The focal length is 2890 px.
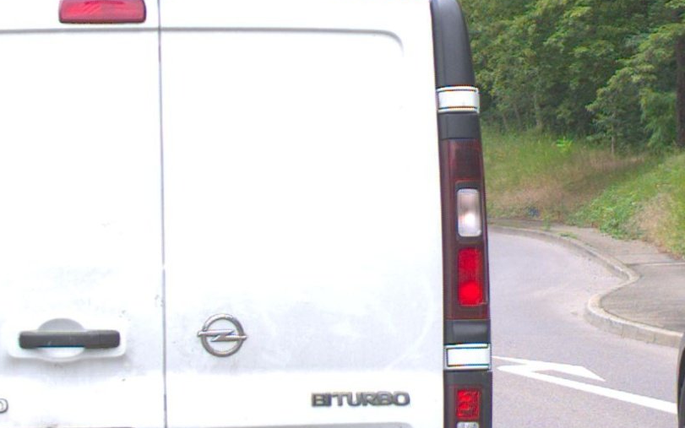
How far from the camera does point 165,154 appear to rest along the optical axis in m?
7.44

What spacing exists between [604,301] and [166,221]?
21351 mm

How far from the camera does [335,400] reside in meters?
7.49

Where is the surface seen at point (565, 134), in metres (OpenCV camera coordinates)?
(5.11, -1.80, 66.27)

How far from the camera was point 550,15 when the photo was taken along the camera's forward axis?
54.5 m

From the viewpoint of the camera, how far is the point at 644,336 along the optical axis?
2353cm

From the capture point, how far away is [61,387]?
7.41m

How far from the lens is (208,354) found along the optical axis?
24.4ft

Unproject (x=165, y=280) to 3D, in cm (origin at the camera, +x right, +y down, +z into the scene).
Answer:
(-46, 17, 745)

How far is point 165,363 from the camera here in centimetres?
741

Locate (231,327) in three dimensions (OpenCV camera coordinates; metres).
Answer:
(-0.28, 0.29, 7.44)

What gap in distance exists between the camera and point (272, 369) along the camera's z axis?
293 inches

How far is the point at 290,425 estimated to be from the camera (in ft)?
24.5
